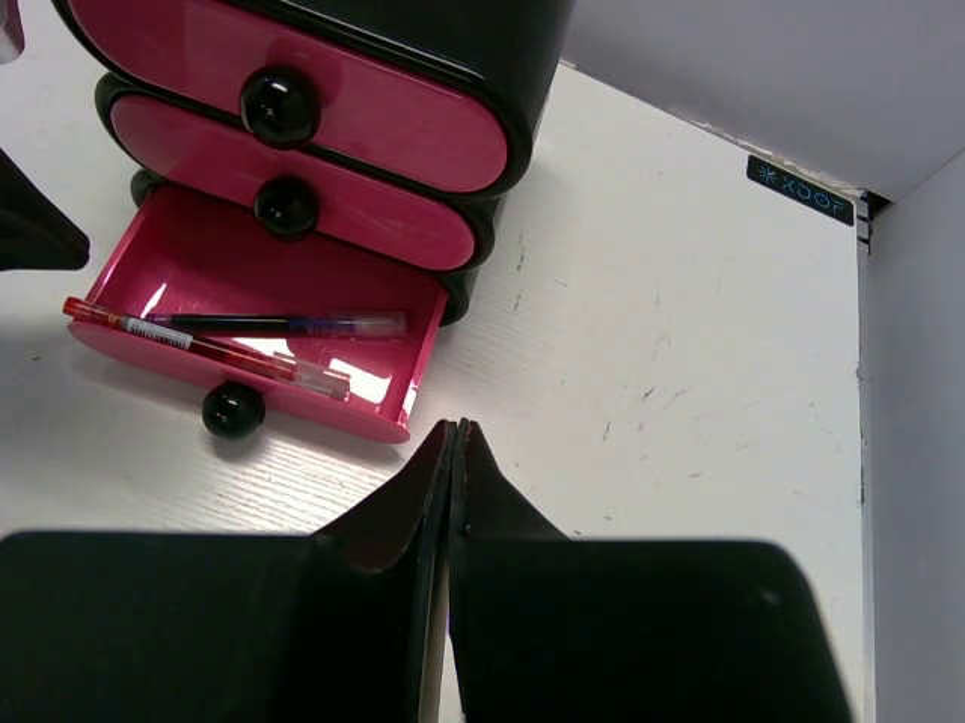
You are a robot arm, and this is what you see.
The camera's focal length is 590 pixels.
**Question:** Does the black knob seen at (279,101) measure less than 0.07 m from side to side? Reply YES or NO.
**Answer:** YES

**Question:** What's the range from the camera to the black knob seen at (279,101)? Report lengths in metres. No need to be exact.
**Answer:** 0.22 m

